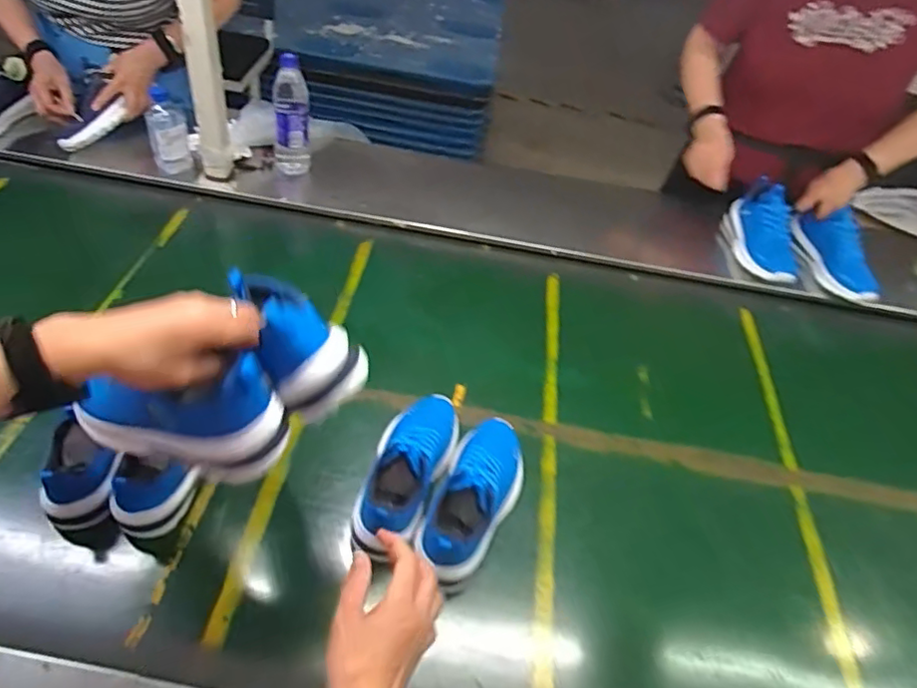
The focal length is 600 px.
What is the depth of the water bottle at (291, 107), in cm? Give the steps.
Edges: (287, 52), (292, 177)
Actual span parallel to the image plane ≈ 23.9 cm
Apparent span = √((292 - 287)² + (177 - 52)²) = 125 px
Depth = focal length × actual span / apparent span = 600 × 23.9 / 125 = 114.7 cm
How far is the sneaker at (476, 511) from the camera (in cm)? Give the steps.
Edges: (511, 426), (438, 579)
Actual span parallel to the image plane ≈ 20.8 cm
Apparent span = √((511 - 438)² + (579 - 426)²) = 170 px
Depth = focal length × actual span / apparent span = 600 × 20.8 / 170 = 73.4 cm
